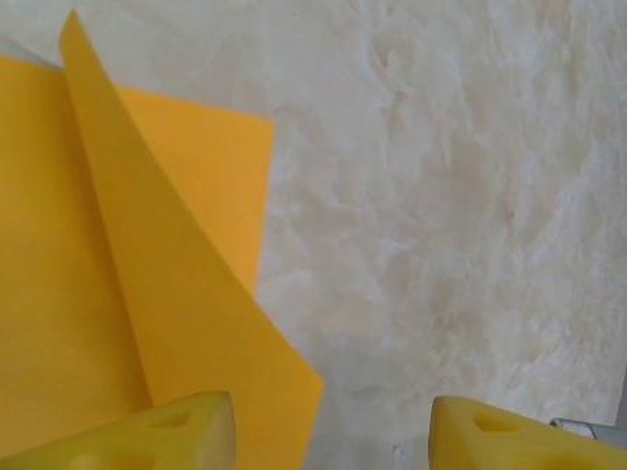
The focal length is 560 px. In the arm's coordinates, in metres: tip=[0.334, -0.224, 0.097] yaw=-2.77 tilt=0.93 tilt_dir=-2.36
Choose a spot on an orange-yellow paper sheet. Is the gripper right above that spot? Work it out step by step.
Orange-yellow paper sheet: at (88, 220)
Going straight down, the gripper lands at: (135, 342)
Offset right in the image ~ 0.001 m
Offset up in the image ~ 0.027 m
Image right, in the arm's axes = (cos(yaw), sin(yaw)) = (cos(-2.77), sin(-2.77)) = (-0.932, -0.363)
Image up, in the arm's axes = (-sin(yaw), cos(yaw)) = (0.363, -0.932)
Move = offset right * image right + offset up * image up = 0.001 * (-0.932, -0.363) + 0.027 * (0.363, -0.932) = (0.009, -0.026) m
Target = tip + move = (0.334, -0.224) + (0.009, -0.026) = (0.343, -0.250) m
Length of the move = sqrt(0.009**2 + (-0.026)**2) = 0.028 m
Lined up (within 0.02 m)? 0.028 >= 0.02, so no
